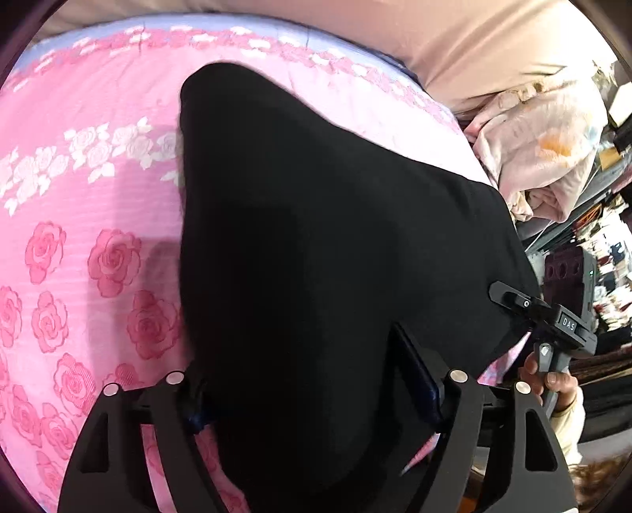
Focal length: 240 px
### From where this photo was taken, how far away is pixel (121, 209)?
In camera coordinates, pixel (121, 209) has a depth of 10.1 cm.

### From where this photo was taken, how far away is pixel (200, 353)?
In camera coordinates, pixel (200, 353) has a depth of 8.7 cm.

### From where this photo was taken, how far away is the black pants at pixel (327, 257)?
In camera coordinates, the black pants at pixel (327, 257) has a depth of 10.8 cm.

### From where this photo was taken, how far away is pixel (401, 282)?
In camera coordinates, pixel (401, 282) has a depth of 12.8 cm.

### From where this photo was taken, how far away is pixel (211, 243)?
In camera coordinates, pixel (211, 243) has a depth of 9.9 cm.

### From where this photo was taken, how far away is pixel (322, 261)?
In camera coordinates, pixel (322, 261) has a depth of 10.5 cm.

